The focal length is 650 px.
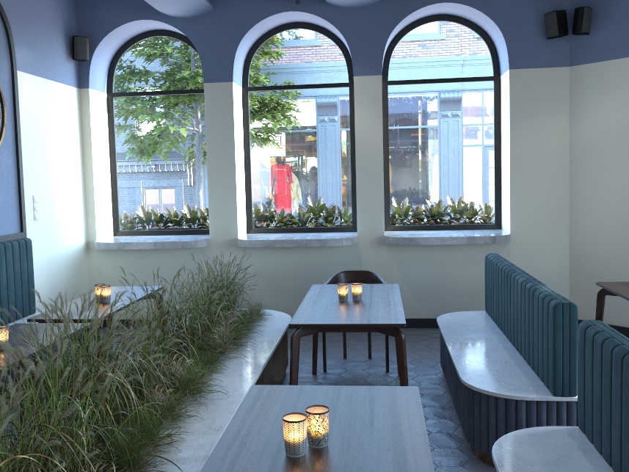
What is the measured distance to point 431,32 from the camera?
23.6 feet

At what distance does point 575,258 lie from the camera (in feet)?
22.1

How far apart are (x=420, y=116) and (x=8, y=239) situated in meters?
4.40

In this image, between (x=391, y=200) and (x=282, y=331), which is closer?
(x=282, y=331)

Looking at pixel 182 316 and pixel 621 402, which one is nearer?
pixel 621 402

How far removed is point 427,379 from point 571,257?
2513 mm

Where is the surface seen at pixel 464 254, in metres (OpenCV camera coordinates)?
(1.58, 0.19, 6.88)

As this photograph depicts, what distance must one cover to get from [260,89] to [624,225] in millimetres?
4074

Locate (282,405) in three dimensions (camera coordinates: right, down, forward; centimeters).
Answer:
(-12, 65, 252)

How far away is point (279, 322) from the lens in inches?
207

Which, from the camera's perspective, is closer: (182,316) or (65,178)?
(182,316)

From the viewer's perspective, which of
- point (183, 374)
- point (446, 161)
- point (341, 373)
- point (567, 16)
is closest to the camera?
point (183, 374)

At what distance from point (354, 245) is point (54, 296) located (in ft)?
10.2

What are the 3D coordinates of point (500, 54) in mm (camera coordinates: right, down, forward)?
(1997, -1943, 6972)

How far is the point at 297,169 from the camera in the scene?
7.46 meters

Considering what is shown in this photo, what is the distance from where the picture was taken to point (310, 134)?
7.41 m

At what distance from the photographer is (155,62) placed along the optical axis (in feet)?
24.6

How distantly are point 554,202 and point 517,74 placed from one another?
1.37m

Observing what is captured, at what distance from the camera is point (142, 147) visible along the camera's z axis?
25.0ft

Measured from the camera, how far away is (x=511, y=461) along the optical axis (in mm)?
2690

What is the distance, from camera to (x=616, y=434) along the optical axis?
2530 mm

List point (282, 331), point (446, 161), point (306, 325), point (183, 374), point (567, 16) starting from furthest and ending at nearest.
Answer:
point (446, 161), point (567, 16), point (282, 331), point (306, 325), point (183, 374)

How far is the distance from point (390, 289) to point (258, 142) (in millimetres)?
3122
